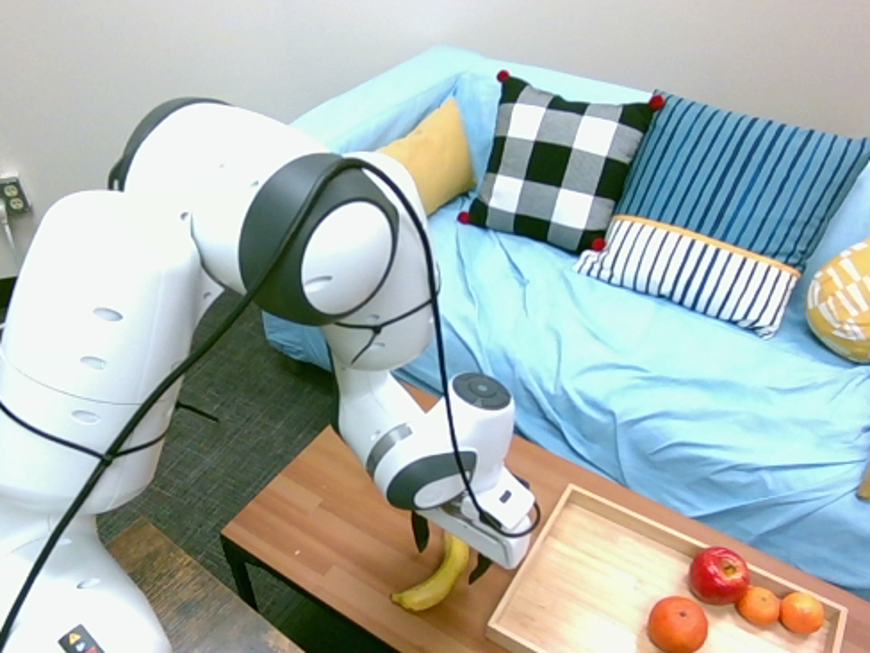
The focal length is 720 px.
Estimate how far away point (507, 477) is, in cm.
90.3
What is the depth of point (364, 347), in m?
0.612
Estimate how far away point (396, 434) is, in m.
0.797
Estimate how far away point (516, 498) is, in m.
0.887
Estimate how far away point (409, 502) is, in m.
0.792
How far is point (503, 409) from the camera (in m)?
0.797
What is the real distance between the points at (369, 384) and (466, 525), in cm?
25.4
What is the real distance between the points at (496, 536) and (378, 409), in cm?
24.0
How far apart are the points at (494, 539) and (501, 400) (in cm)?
21.5
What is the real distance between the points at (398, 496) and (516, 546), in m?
0.197
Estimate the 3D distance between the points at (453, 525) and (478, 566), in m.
0.076
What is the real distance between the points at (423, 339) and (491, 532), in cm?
38.8
